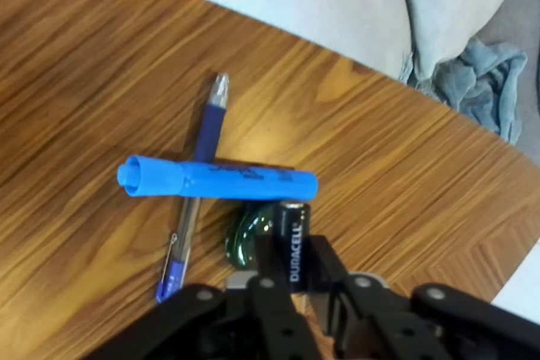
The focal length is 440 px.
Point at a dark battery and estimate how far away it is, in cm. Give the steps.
Position in the image: (292, 211)
Opposite edges: (275, 245), (304, 247)
Apparent span = √((304 − 275)² + (247 − 245)²) = 29 px
Real span ≈ 1.1 cm
Depth = focal length × real span ÷ apparent span = 440 × 1.1 ÷ 29 = 16.7 cm
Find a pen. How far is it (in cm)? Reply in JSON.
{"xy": [177, 254], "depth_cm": 24.8}
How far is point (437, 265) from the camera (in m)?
0.372
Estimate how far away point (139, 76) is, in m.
0.215
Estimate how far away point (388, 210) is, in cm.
32.5
